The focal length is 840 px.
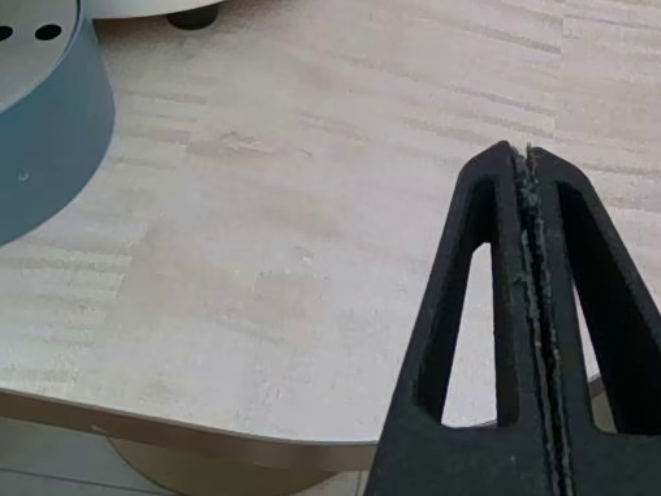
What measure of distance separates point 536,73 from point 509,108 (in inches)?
0.94

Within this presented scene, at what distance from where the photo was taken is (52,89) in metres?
0.260

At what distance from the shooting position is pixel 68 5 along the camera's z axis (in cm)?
27.7

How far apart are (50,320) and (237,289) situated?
0.055m

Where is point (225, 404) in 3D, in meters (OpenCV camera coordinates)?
(-0.028, 0.044, 0.247)

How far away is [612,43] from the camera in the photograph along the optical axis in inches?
13.05

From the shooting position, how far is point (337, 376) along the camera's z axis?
250 mm

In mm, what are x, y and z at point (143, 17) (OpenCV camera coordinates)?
(-73, -93, 346)

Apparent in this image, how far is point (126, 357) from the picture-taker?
0.842ft

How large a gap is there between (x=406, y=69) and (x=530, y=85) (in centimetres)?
4.9

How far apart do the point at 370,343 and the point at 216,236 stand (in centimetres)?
6.4

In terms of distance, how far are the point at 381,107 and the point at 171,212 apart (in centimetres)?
8.6

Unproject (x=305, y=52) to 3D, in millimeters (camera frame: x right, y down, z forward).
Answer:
(-9, -77, 333)

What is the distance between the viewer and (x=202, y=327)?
10.31 inches

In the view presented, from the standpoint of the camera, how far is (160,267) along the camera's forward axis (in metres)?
0.276

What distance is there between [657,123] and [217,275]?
6.74 inches

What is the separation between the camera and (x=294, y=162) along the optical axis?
29.9cm

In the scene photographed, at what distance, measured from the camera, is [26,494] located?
3.346 feet
